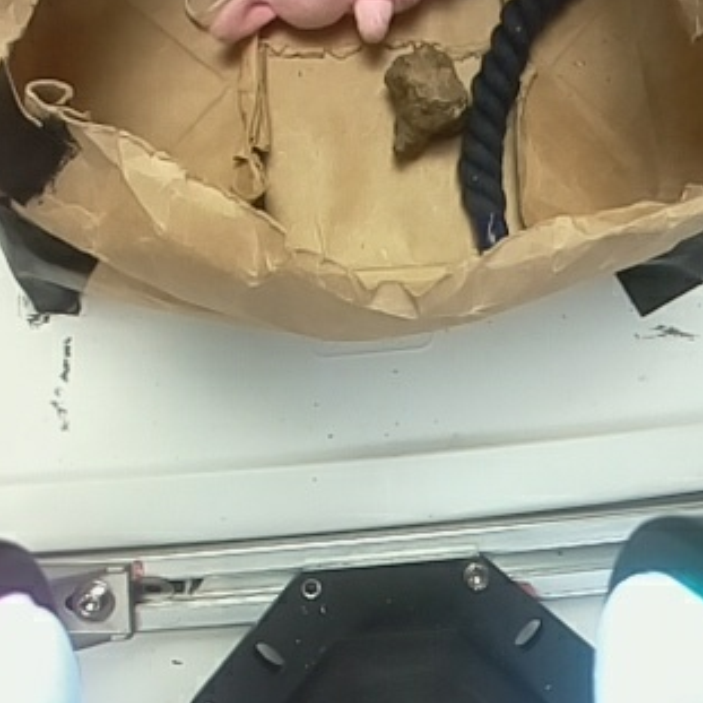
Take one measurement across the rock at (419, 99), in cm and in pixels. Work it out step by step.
True size ~ 3.4 cm
Edges: (398, 56), (438, 137)
Size in the image = sqrt((438 - 398)**2 + (137 - 56)**2) = 90 px
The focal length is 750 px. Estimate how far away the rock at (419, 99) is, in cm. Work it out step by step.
Distance from the camera = focal length * true size / size in the image = 750 * 3.4 / 90 = 28.3 cm
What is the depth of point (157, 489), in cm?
28.4
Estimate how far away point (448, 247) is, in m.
0.291
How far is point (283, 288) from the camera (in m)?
0.168
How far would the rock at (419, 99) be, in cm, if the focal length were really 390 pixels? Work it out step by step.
Distance from the camera = focal length * true size / size in the image = 390 * 3.4 / 90 = 14.7 cm
